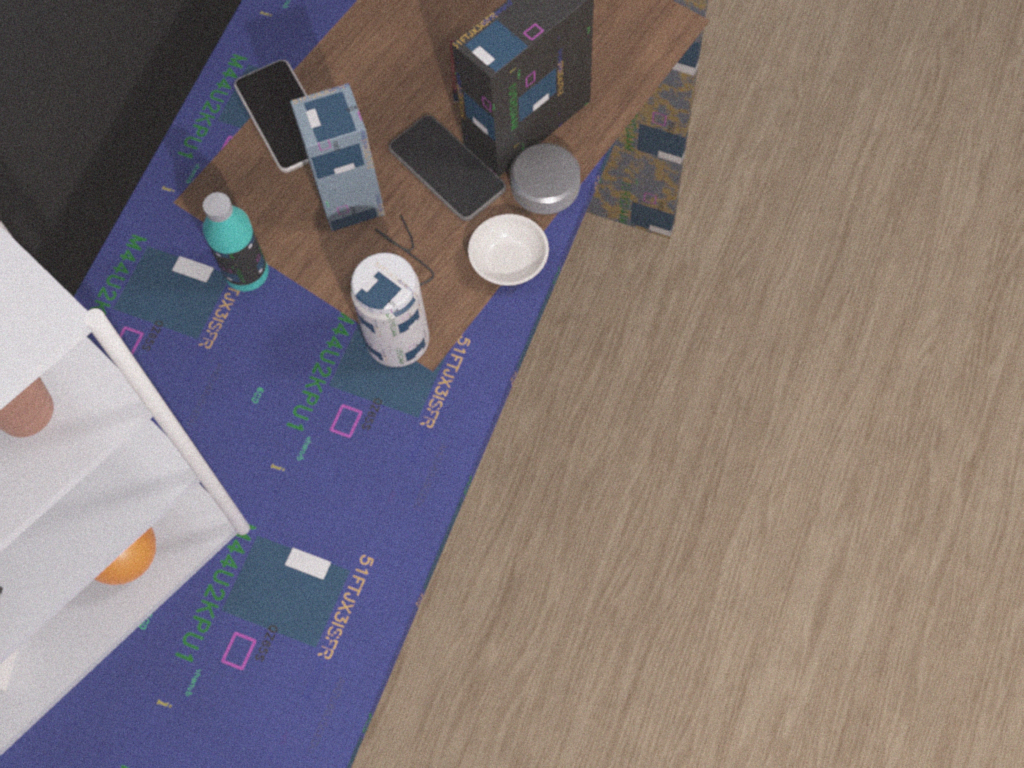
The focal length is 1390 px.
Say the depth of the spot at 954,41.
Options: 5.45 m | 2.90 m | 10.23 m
2.90 m

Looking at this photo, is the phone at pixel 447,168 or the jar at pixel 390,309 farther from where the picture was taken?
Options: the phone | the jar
the phone

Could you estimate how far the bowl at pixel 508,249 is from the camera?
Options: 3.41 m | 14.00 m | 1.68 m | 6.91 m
1.68 m

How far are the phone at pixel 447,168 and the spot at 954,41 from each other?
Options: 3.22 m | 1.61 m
1.61 m

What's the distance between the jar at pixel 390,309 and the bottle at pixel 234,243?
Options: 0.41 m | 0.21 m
0.21 m

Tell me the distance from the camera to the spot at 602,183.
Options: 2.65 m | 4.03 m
2.65 m

